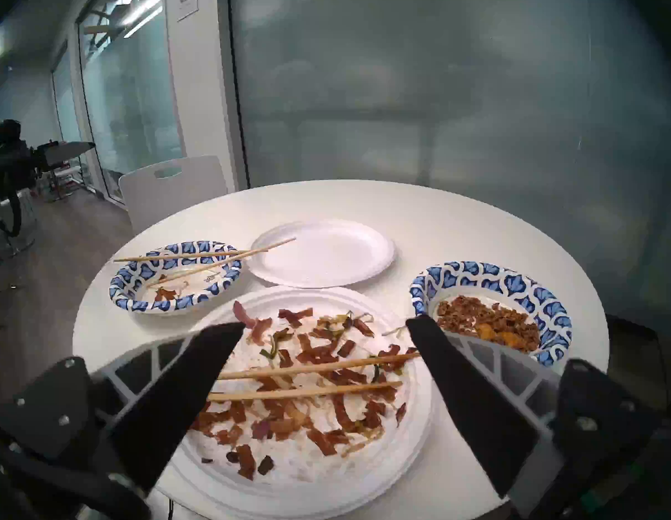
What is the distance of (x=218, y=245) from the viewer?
0.426 metres

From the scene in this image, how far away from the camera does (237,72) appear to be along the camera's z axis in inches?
44.45

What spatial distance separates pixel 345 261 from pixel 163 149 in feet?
6.599

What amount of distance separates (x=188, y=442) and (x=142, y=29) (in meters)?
2.372

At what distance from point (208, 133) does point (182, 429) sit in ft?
5.171

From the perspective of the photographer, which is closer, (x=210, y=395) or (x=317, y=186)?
(x=210, y=395)

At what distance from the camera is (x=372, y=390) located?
0.817 feet

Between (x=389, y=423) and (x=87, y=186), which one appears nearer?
(x=389, y=423)

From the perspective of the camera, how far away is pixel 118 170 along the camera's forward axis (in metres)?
2.618

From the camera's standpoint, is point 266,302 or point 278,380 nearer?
point 278,380

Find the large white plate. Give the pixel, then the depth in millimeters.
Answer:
[311,480], 180 millimeters

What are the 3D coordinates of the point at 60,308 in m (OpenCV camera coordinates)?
(-1.785, 0.325, 1.404)

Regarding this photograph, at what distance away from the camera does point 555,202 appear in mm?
700

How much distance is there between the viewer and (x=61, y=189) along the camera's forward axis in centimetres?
351.7

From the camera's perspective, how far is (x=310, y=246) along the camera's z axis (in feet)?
1.637

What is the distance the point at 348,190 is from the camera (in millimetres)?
800

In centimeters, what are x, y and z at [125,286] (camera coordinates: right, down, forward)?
(-29.0, 3.7, 33.6)

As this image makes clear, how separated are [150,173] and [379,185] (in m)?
0.886
